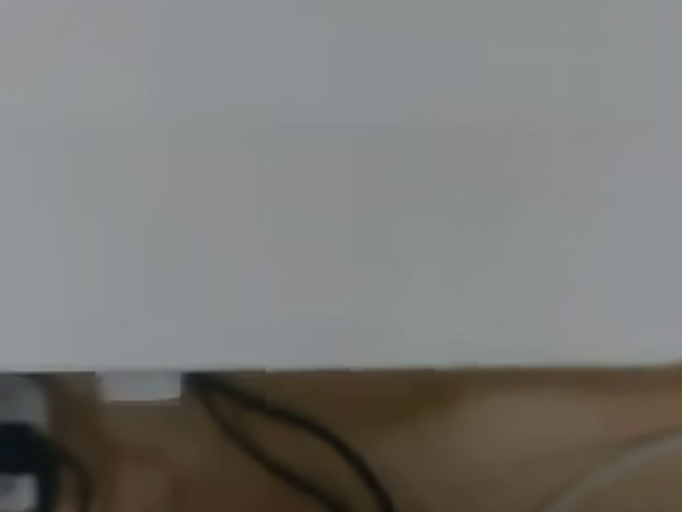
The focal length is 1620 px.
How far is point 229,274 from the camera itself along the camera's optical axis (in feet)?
1.453

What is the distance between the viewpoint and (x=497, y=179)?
0.441 meters

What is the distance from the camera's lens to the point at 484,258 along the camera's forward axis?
0.439 m

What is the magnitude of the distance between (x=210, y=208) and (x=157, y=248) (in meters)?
0.018

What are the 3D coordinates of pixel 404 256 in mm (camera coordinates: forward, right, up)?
(441, 17, 0)

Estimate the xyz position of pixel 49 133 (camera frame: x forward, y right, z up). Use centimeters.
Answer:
(44.8, -7.9, 3.3)

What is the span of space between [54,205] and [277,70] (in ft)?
0.231

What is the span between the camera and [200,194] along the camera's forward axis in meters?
0.445

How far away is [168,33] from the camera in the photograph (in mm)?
449

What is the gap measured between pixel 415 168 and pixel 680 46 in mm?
80

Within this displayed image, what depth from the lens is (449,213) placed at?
0.441 meters

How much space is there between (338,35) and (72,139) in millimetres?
77

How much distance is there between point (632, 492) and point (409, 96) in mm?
130

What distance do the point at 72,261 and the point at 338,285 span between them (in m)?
0.072

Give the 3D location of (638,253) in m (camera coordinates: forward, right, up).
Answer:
(0.437, 0.081, 0.001)

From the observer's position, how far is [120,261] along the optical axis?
445 millimetres

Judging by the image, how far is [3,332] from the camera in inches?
17.53

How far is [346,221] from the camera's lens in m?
0.442
